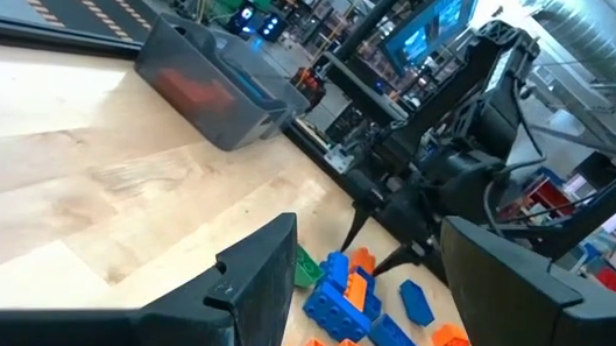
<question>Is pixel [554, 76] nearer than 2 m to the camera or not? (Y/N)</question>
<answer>N</answer>
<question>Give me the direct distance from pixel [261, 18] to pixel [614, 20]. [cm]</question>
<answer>401.7 cm</answer>
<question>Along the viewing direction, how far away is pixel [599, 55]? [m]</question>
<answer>4.097 m</answer>
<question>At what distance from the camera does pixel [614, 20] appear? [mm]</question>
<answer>3934 mm</answer>
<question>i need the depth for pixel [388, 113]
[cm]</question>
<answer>126.9 cm</answer>
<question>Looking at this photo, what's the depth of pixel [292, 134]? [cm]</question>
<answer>77.9 cm</answer>
